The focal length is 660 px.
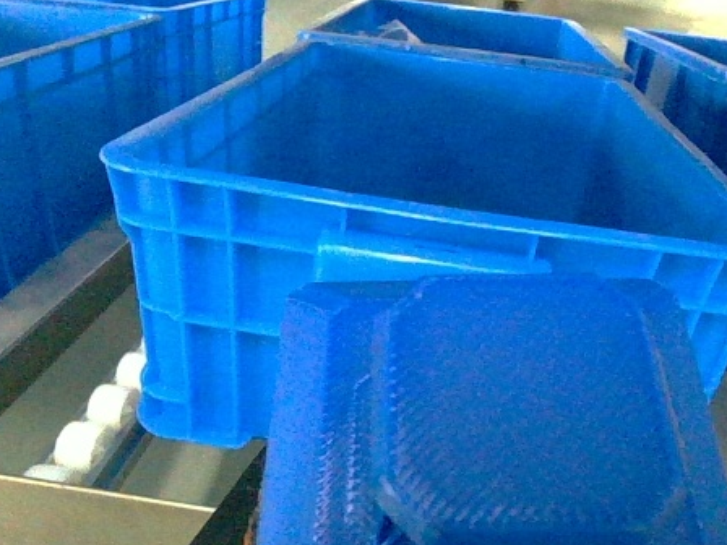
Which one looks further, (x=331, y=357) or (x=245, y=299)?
(x=245, y=299)

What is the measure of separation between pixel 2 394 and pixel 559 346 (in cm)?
42.3

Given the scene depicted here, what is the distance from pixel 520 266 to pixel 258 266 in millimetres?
120

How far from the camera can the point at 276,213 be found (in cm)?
29.5

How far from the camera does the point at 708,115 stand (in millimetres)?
690

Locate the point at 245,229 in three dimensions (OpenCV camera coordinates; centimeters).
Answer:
(-5.3, -1.9, 30.3)

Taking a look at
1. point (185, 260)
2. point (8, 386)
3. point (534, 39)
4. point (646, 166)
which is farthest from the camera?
point (534, 39)

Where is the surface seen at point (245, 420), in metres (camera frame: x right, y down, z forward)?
(-0.064, 0.082, 0.361)

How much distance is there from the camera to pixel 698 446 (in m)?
0.06

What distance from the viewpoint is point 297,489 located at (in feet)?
0.20

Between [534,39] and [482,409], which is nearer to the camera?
[482,409]

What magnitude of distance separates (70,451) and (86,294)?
14.7 cm

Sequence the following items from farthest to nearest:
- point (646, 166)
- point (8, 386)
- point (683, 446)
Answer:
point (646, 166)
point (8, 386)
point (683, 446)

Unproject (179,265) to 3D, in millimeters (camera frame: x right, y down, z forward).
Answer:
(-86, -3, 315)

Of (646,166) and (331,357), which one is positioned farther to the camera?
(646,166)

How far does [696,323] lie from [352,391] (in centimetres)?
27.9

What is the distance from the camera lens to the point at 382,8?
107.3 cm

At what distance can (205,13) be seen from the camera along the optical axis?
86.5 centimetres

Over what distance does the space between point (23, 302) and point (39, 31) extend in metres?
0.42

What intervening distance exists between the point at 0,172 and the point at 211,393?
234mm

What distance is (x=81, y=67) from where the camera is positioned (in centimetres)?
56.0

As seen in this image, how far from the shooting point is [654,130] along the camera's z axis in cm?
48.3

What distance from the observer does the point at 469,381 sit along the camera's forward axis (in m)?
0.06
